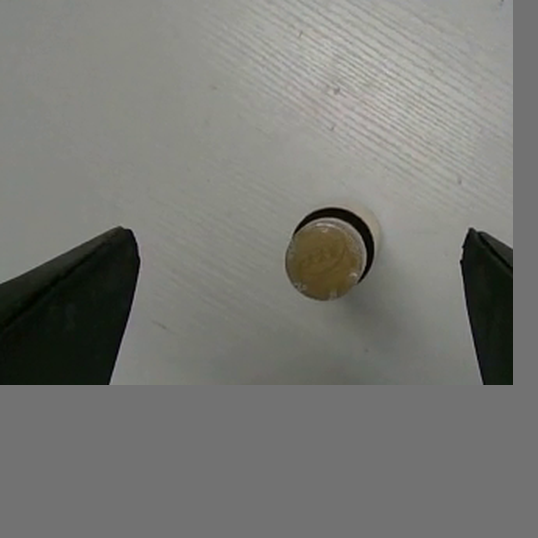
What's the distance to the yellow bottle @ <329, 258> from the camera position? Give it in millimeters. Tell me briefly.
It's roughly 215 mm from the lens.

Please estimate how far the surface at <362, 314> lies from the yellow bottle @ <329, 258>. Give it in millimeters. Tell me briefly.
About 160 mm.

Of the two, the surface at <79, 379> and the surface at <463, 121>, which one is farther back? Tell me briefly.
The farther one is the surface at <463, 121>.

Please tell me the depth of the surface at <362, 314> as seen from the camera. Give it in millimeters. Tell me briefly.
That's 363 mm.

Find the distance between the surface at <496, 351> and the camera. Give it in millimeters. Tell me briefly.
Approximately 118 mm.

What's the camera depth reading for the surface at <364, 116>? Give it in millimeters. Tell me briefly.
Somewhere near 363 mm.

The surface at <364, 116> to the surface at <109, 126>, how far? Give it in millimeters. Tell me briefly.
Best guess: 159 mm.

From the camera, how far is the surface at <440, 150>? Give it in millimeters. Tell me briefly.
354 mm.

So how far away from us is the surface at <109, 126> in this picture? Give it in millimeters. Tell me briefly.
About 393 mm.

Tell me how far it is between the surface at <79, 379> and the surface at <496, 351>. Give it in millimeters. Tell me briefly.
~81 mm

